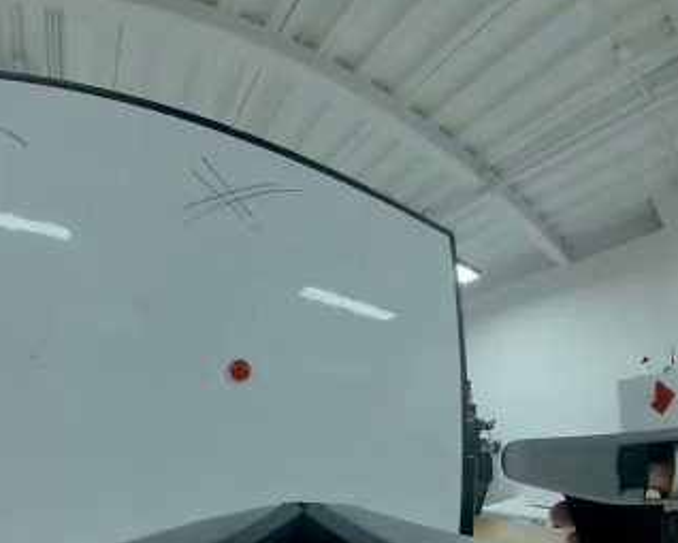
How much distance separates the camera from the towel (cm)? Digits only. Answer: No towel in view.
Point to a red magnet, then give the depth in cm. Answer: 237,369, 43.0 centimetres
